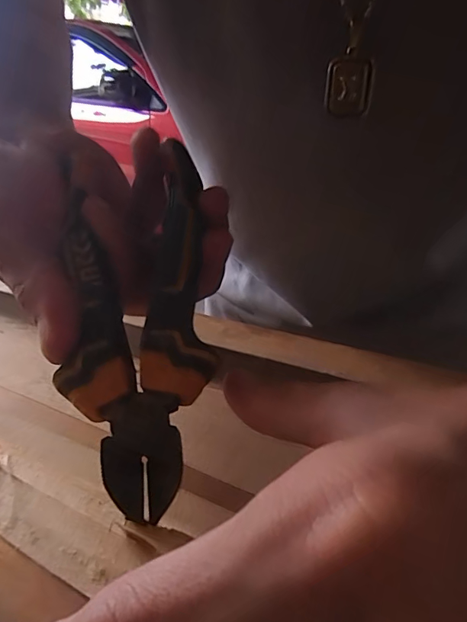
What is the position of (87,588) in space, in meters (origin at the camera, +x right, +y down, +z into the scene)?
(-0.034, 0.065, 0.101)

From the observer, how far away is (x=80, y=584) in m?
0.10

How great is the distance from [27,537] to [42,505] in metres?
0.01

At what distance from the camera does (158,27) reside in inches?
8.39

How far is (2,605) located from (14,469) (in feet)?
0.16

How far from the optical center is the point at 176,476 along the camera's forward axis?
128mm

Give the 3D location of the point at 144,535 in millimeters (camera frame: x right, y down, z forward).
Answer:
(-24, 61, 118)

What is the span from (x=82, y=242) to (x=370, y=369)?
13.0 centimetres

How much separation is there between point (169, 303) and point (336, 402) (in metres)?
0.07

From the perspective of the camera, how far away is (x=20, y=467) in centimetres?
14.2

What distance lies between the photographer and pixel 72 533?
11.6 cm

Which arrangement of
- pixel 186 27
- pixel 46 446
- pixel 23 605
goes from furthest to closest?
pixel 186 27, pixel 46 446, pixel 23 605

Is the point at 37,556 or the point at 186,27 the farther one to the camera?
the point at 186,27

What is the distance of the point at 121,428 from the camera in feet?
0.44

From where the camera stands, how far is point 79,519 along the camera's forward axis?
0.12 meters

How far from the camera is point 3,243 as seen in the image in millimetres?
153

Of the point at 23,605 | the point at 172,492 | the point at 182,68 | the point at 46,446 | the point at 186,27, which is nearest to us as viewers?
the point at 23,605

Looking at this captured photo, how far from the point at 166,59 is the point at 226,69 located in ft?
0.15

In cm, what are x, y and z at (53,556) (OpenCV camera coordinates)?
(-4.5, 6.1, 10.9)

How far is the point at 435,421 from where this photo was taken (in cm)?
7.8

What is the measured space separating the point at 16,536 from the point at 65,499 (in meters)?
0.02

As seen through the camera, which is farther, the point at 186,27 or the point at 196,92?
the point at 196,92
